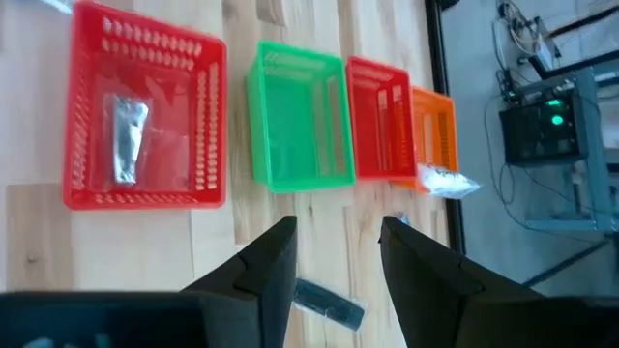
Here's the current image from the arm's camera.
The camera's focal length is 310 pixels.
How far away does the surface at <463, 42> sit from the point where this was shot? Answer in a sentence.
In this image, the depth of the surface at <463, 42> is roughly 2455 mm.
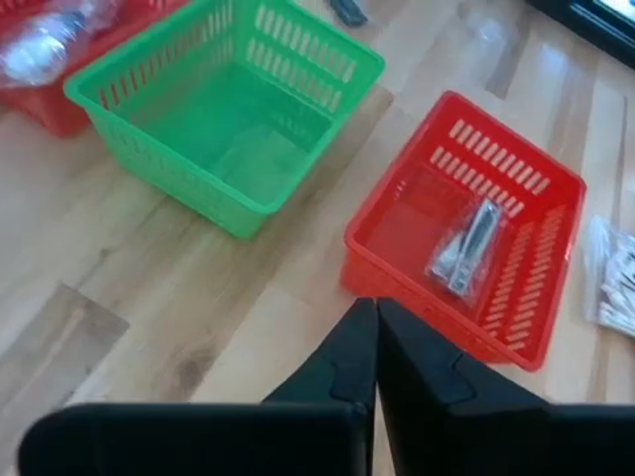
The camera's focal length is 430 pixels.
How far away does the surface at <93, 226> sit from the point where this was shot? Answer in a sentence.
In this image, the depth of the surface at <93, 226> is roughly 237 mm.
